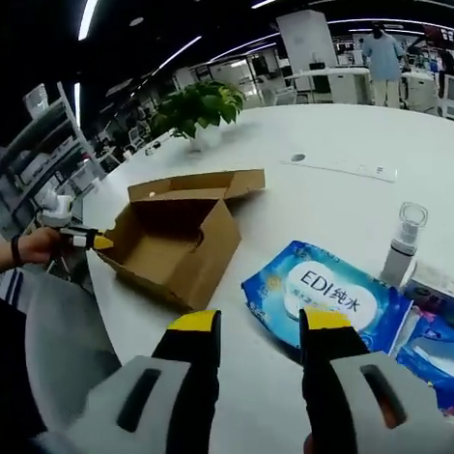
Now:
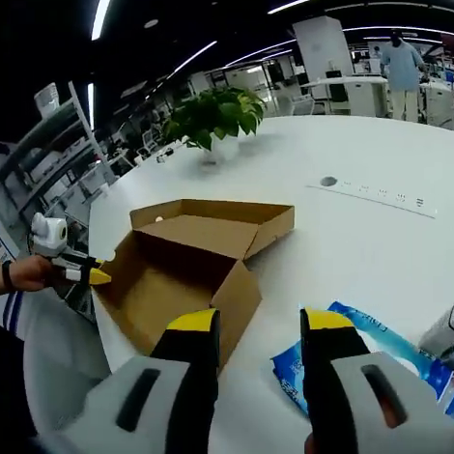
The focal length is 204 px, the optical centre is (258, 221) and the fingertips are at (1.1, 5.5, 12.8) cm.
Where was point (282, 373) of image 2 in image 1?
[250, 297]
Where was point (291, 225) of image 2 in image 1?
[262, 184]
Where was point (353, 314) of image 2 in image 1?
[309, 248]
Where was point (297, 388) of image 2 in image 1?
[264, 310]
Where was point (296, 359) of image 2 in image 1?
[262, 284]
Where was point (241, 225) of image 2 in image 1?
[221, 188]
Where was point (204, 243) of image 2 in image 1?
[192, 196]
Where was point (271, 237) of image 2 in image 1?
[245, 188]
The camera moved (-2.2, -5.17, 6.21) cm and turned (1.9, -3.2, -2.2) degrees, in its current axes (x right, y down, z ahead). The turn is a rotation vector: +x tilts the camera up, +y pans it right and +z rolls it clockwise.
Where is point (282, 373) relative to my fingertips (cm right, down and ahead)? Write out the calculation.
In image 1: (250, 297)
Lens distortion: too large to triangulate
Depth by eye: about 15.2 cm
Right of the camera: about 2.2 cm
Down from the camera: about 14.3 cm
Offset = (right, down, depth) - fingertips = (2.2, 14.3, 15.2) - (1.1, 5.5, 12.8) = (1.1, 8.8, 2.4) cm
Between the fingers? no
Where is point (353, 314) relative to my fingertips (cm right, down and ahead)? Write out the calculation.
In image 1: (309, 248)
Lens distortion: too large to triangulate
Depth by eye: about 18.0 cm
Right of the camera: about 9.8 cm
Down from the camera: about 9.7 cm
Offset = (right, down, depth) - fingertips = (9.8, 9.7, 18.0) - (1.1, 5.5, 12.8) = (8.7, 4.2, 5.2) cm
Between the fingers? no
